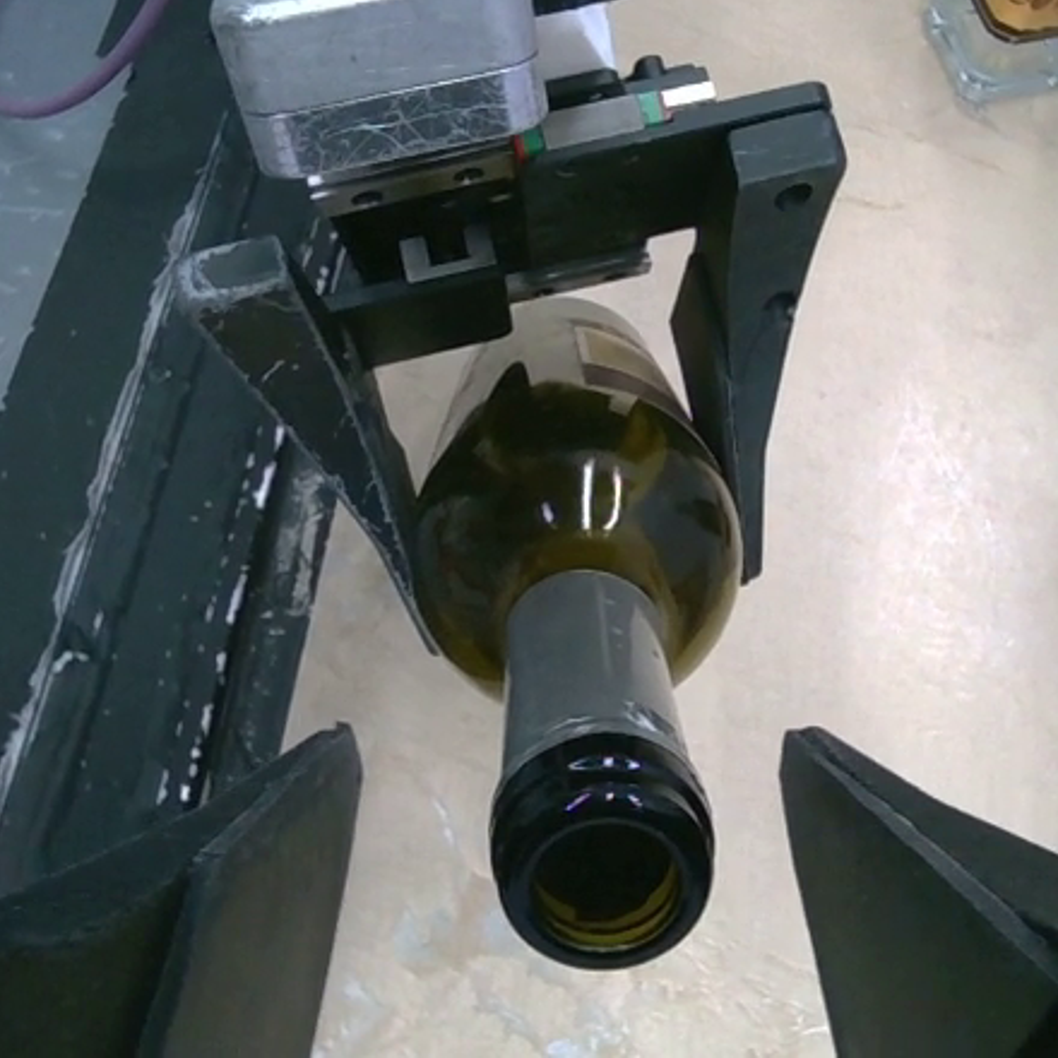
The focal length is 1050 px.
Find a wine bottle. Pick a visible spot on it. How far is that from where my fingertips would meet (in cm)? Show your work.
Where the fingertips would meet: pixel (569, 751), depth ≈ 14.6 cm
Wine bottle: pixel (578, 510), depth ≈ 19.6 cm
Ahead = object depth − fingertip depth = 19.6 − 14.6 = 5.0 cm
Right of the fingertips ≈ 0.1 cm
Down from the fingertips ≈ -3.3 cm
Distance = √(ahead² + right² + down²) = √(5.0² + 0.1² + (-3.3)²) = 6.0 cm
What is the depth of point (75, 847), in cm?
35.2
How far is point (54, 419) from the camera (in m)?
0.41
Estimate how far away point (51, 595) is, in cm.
38.1
